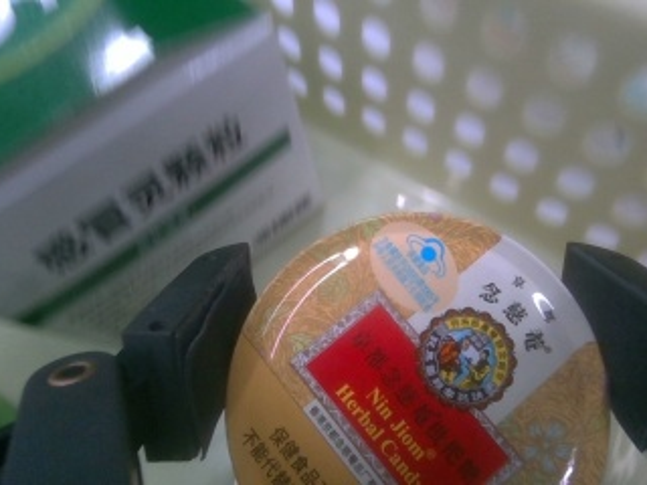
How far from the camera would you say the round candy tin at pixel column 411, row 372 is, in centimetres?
7 centimetres.

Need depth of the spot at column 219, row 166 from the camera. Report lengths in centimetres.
10 centimetres.

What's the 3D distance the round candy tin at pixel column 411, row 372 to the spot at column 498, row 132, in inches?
3 inches.

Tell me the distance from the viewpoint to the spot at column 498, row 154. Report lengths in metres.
0.12 metres.

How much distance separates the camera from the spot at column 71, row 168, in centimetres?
8 centimetres.

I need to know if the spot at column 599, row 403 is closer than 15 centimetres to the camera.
Yes.

